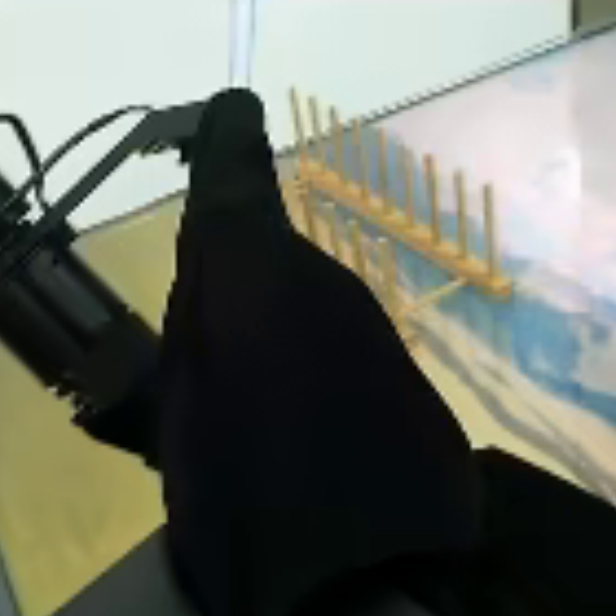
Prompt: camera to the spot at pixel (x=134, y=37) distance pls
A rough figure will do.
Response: 108cm

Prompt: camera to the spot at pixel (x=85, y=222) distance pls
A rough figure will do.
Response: 113cm

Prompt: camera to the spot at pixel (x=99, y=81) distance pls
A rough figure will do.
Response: 108cm

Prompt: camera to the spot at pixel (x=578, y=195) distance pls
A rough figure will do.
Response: 98cm

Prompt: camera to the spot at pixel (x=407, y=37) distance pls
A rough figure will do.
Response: 121cm

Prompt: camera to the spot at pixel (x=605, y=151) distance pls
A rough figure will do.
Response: 105cm

